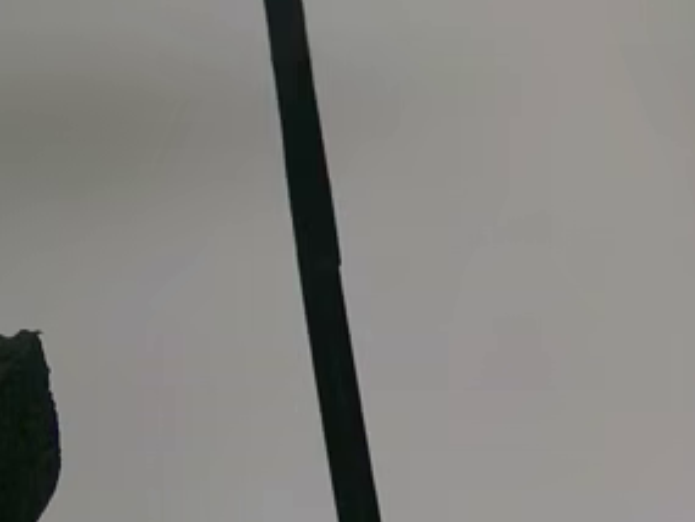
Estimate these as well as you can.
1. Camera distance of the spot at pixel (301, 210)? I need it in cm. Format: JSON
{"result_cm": 45}
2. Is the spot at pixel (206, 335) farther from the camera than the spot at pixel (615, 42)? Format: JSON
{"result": false}
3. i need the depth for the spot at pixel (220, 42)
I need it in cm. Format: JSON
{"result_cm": 48}
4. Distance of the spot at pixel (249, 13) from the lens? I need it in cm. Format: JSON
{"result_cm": 48}
